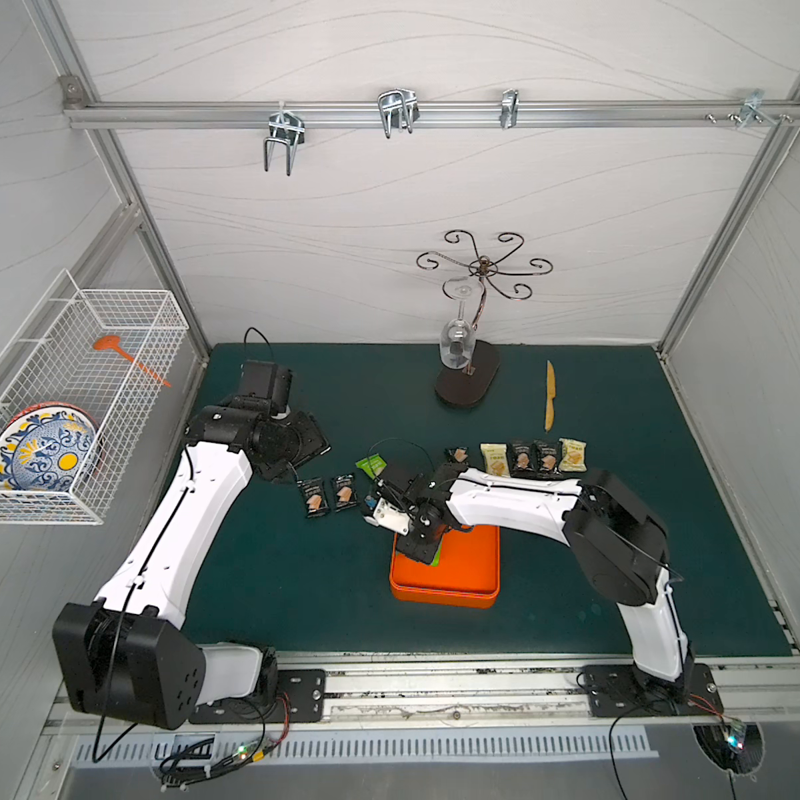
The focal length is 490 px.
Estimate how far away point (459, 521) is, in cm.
65.9
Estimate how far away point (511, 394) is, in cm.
114.5
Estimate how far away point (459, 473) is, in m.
0.67
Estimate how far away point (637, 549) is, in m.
0.45
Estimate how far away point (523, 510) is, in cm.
56.6
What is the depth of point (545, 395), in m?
1.14
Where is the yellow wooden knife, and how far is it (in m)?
(551, 383), 1.165 m
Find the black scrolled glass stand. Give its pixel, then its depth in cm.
(465, 387), 115.5 cm
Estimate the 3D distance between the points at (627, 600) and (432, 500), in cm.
25.6
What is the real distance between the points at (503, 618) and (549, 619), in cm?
7.7
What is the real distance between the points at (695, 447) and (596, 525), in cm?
69.0
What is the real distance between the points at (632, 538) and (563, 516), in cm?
8.2
